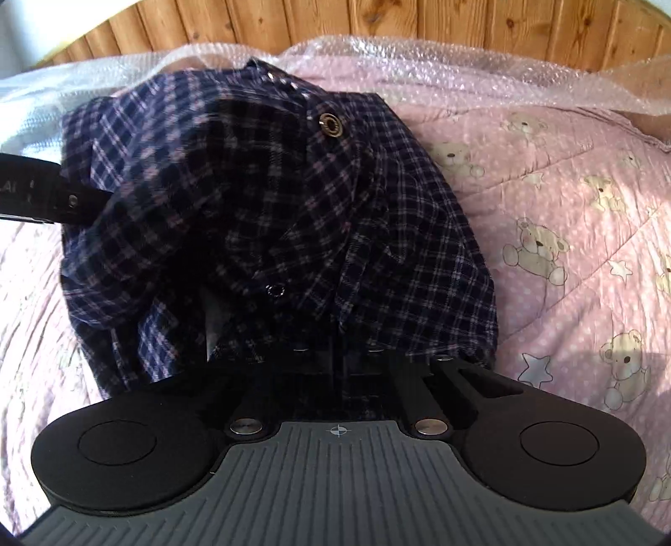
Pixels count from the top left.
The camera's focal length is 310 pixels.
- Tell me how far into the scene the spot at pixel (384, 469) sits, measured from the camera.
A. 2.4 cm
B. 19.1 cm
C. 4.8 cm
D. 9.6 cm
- C
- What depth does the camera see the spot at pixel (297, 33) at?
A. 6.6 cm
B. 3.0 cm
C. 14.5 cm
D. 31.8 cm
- D
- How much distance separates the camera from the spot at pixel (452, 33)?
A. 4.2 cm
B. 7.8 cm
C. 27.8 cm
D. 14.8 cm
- C
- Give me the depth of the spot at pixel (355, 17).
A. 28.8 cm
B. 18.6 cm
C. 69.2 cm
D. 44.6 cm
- A
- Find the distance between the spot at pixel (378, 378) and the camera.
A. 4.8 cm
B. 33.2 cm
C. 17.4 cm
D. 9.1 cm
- D
